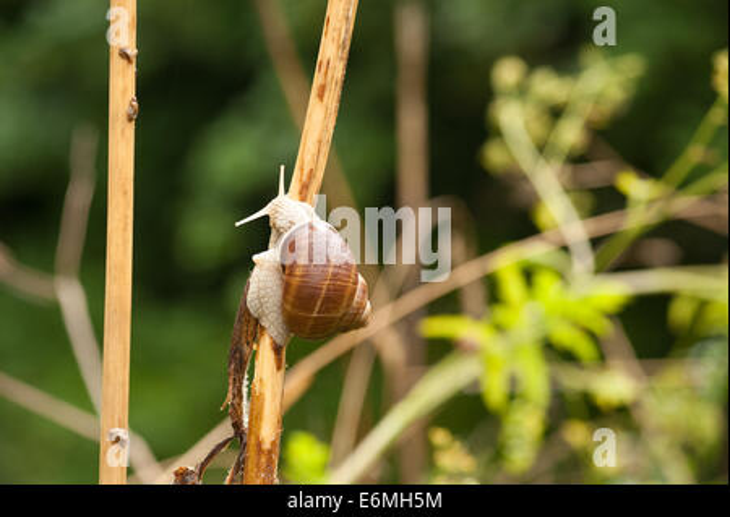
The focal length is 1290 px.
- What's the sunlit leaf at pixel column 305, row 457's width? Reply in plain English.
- Roughly 1.9 cm.
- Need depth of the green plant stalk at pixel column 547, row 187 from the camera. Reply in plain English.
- It's roughly 61.2 cm from the lens.
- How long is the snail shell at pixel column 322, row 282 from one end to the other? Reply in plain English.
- I'd put the snail shell at pixel column 322, row 282 at 3.4 cm.
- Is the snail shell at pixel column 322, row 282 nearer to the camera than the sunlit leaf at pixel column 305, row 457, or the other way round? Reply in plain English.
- The snail shell is nearer the lens.
